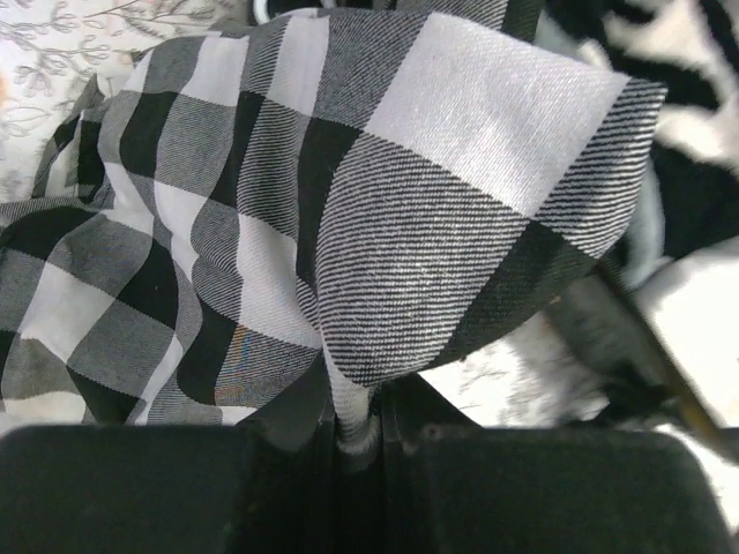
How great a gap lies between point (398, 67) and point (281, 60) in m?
0.04

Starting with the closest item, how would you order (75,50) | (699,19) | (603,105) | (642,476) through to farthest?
(642,476)
(603,105)
(699,19)
(75,50)

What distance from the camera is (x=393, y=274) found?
0.08 m

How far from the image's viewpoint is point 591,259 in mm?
77

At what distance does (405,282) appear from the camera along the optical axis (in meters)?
0.08

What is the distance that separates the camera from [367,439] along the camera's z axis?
8.1cm

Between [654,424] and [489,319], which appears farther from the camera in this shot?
[654,424]

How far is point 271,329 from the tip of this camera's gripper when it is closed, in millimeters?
30

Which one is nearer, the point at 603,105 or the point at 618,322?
the point at 603,105

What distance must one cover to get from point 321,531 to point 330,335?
32mm

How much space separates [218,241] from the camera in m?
0.14

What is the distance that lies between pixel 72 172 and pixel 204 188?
0.533 feet

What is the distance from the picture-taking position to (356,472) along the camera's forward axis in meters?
0.08

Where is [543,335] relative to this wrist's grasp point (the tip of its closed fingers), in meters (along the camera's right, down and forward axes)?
(0.138, 0.022, 0.202)

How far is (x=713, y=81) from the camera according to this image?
244mm

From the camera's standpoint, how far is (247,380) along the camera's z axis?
0.478 feet

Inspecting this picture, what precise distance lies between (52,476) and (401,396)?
0.07 meters

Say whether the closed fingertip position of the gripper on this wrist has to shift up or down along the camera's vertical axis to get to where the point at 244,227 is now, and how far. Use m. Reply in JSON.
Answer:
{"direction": "up", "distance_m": 0.035}

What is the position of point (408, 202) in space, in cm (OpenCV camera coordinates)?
(0.6, -1.5, 8.1)

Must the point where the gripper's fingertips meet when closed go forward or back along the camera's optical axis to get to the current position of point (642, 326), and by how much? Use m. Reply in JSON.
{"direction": "forward", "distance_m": 0.083}

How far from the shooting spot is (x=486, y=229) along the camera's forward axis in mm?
78

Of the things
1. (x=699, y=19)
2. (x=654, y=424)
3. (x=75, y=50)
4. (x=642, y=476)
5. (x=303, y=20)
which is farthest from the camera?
(x=654, y=424)

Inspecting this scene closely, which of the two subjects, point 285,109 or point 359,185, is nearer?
point 359,185

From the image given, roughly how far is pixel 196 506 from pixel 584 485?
27mm

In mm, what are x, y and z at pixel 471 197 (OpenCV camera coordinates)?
(17, -15, 78)

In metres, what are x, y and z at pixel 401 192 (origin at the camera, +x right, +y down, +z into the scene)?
(0.005, -0.017, 0.081)

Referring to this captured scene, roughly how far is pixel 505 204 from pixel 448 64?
29 millimetres
